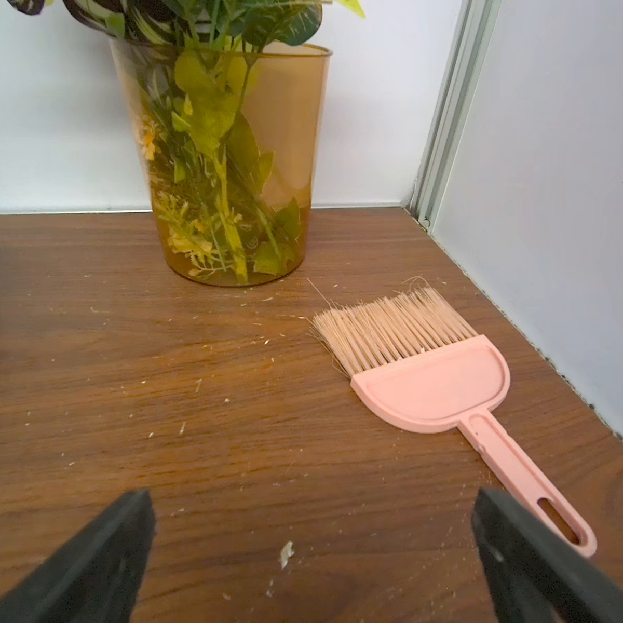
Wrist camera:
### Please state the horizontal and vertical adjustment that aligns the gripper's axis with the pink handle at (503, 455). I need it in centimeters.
12.1 centimeters to the right, then 7.4 centimeters down

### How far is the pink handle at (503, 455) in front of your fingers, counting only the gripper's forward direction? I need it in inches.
around 3.4 inches

